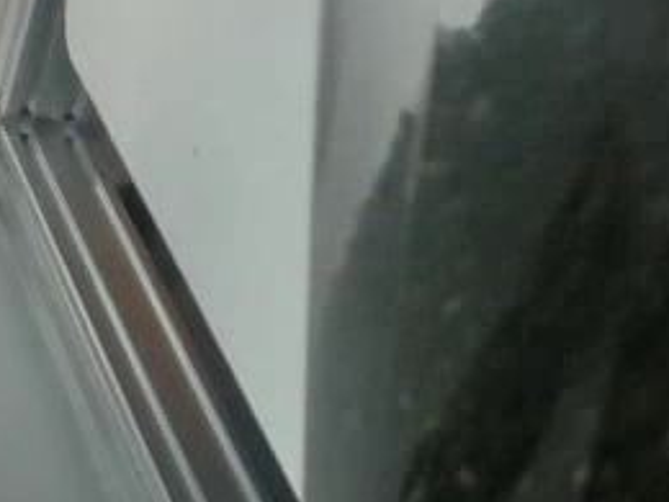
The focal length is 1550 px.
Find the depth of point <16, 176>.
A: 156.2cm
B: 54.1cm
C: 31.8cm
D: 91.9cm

D: 91.9cm

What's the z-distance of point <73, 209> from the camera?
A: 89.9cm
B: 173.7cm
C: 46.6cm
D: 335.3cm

A: 89.9cm

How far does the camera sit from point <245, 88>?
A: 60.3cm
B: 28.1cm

A: 60.3cm

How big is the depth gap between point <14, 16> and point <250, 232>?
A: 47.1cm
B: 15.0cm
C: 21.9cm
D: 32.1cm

D: 32.1cm

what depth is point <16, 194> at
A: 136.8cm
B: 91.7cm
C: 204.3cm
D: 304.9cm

B: 91.7cm

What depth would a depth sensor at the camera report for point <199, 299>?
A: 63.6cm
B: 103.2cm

A: 63.6cm

